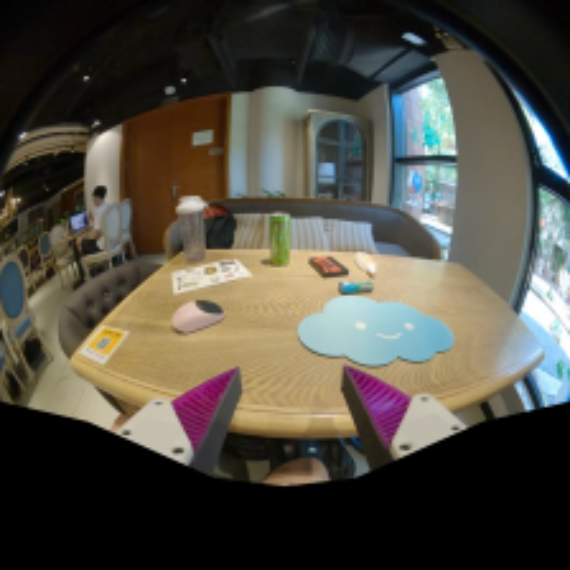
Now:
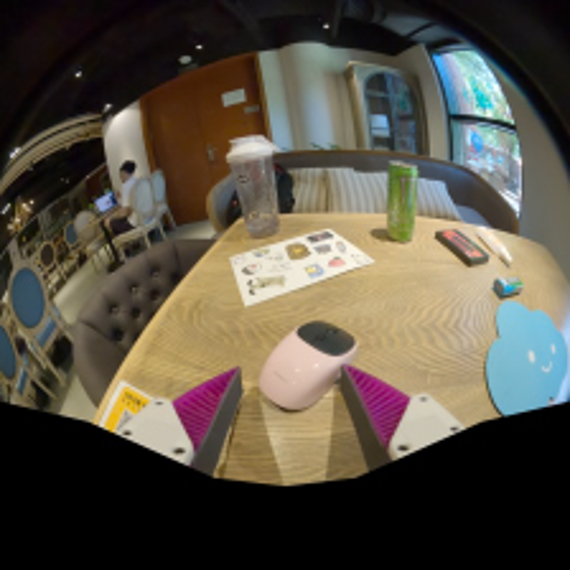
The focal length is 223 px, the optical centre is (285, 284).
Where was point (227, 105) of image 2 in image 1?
[195, 145]
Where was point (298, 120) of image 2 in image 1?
[254, 166]
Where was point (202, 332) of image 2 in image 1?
[150, 304]
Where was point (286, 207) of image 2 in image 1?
[225, 245]
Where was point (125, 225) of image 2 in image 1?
[94, 247]
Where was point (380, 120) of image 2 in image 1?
[327, 168]
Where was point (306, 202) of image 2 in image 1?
[243, 242]
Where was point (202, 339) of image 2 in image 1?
[149, 307]
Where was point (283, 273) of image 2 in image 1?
[198, 280]
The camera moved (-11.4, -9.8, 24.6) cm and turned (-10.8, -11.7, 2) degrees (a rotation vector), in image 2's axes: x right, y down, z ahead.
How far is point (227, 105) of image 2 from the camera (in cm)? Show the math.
Same point in image 1: (195, 145)
Lens distortion: too large to triangulate
Depth ≈ 215.1 cm
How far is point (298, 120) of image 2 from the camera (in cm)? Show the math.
Same point in image 1: (254, 166)
Lens distortion: too large to triangulate
Depth ≈ 215.7 cm
